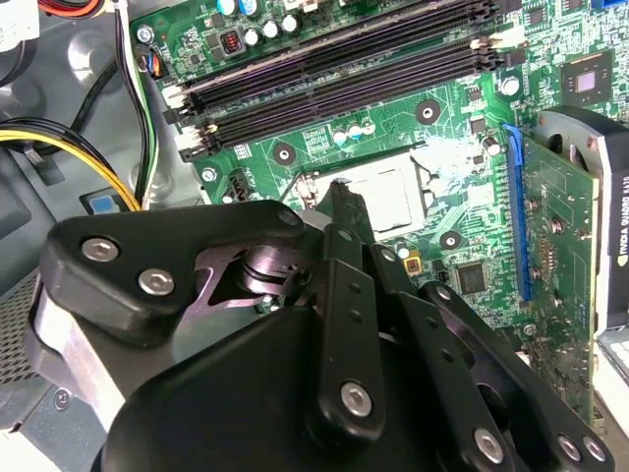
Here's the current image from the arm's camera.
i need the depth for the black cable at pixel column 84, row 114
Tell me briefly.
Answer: It's 21.1 centimetres away.
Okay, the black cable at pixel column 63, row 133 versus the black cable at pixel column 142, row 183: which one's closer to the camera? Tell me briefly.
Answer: That's the black cable at pixel column 63, row 133.
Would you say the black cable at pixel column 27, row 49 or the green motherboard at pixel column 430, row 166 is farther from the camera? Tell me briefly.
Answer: The green motherboard lies farther out.
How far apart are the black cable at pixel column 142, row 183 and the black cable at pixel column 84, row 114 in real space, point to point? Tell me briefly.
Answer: They're about 5.1 centimetres apart.
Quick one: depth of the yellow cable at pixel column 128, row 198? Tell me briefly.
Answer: The yellow cable at pixel column 128, row 198 sits about 19.9 centimetres away.
